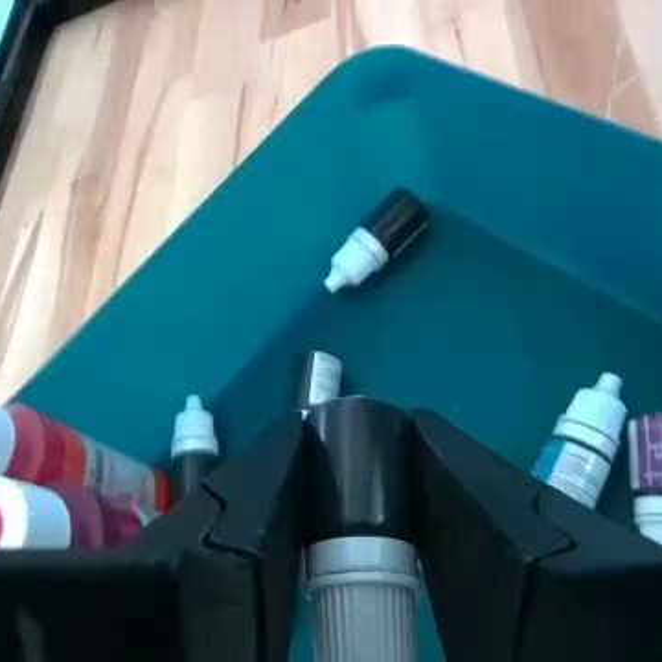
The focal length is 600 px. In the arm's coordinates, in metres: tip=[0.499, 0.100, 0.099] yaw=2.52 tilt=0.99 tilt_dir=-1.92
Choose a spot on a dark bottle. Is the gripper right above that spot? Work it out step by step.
Dark bottle: pixel (353, 467)
Going straight down, the gripper lands at: (360, 440)
Offset right in the picture ≈ 0.003 m
Offset up in the picture ≈ -0.010 m
Picture right, in the arm's axes = (cos(yaw), sin(yaw)) = (cos(2.52), sin(2.52)) = (-0.813, 0.582)
Picture up, in the arm's axes = (-sin(yaw), cos(yaw)) = (-0.582, -0.813)
Move = offset right * picture right + offset up * picture up = 0.003 * (-0.813, 0.582) + (-0.010) * (-0.582, -0.813) = (0.003, 0.010) m
New position = tip + move = (0.499, 0.100) + (0.003, 0.010) = (0.502, 0.110) m
Distance to move = sqrt(0.003^2 + 0.010^2) = 0.010 m
Lined up (within 0.02 m)? 0.010 < 0.02, so yes
